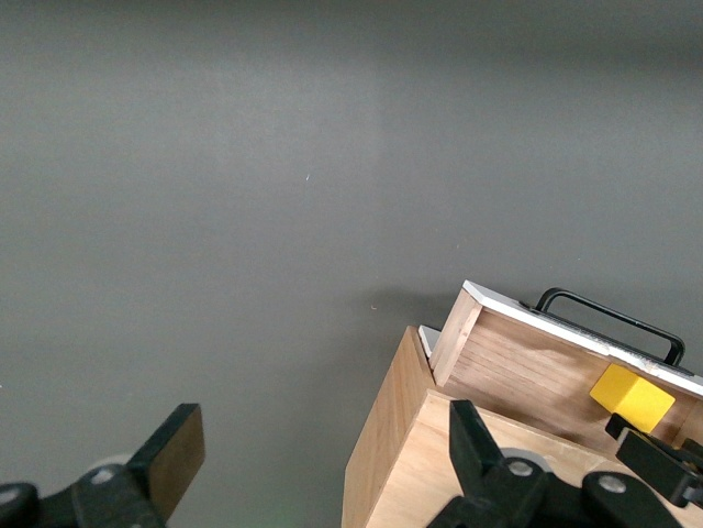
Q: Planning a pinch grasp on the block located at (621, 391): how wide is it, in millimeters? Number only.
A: 46
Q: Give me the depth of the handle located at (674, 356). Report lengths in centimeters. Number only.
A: 46.1
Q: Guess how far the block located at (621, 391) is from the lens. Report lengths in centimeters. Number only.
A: 46.0
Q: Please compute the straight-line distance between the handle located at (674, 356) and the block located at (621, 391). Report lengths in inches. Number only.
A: 2.8
